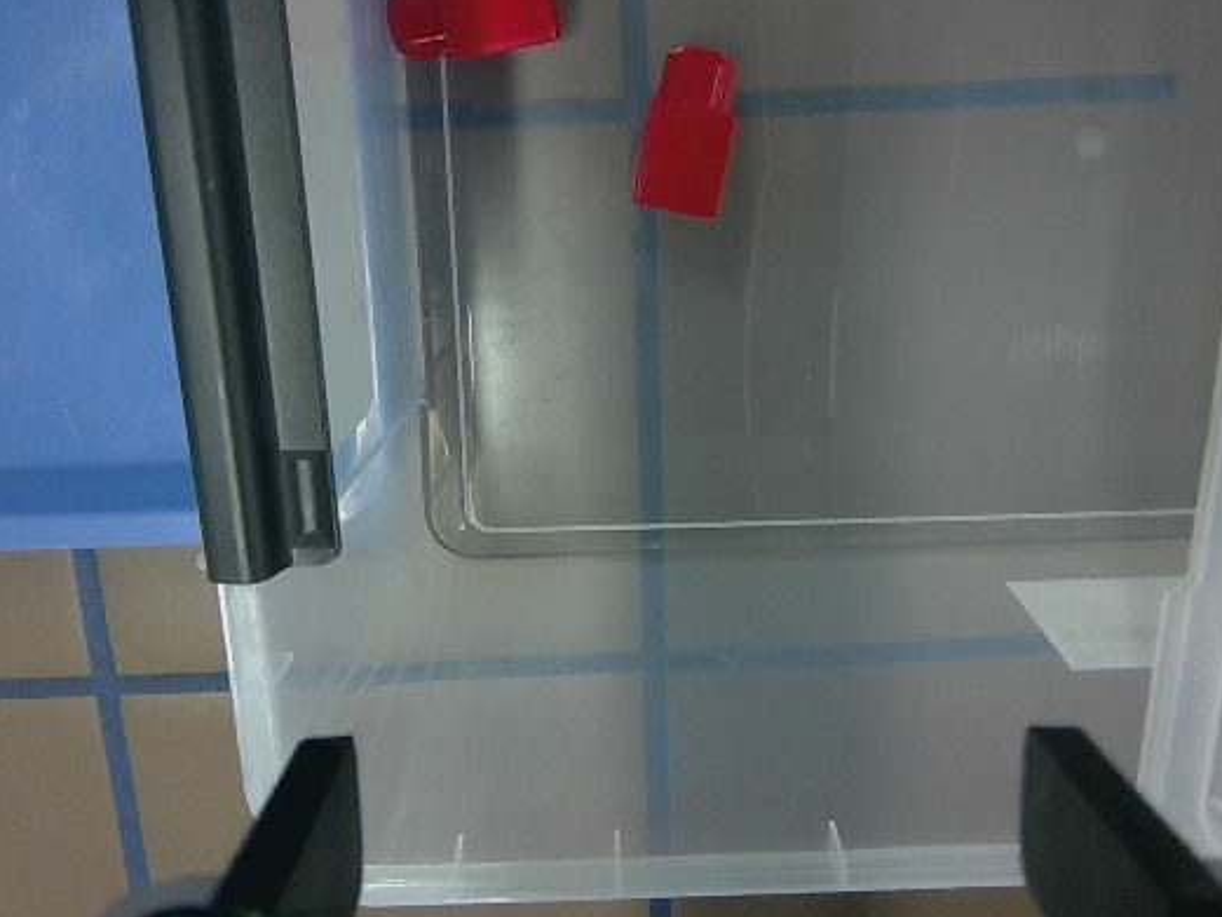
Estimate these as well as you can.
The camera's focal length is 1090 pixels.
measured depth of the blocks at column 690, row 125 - 37 cm
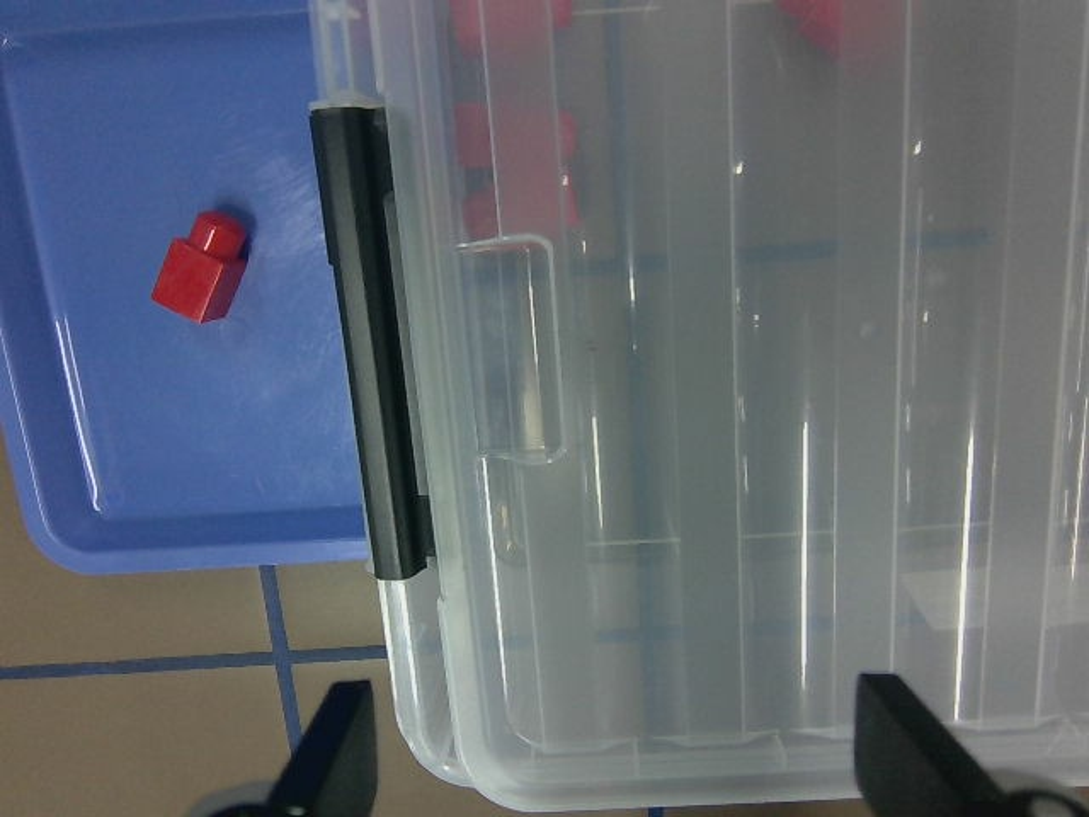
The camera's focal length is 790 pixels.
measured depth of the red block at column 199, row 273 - 42 cm
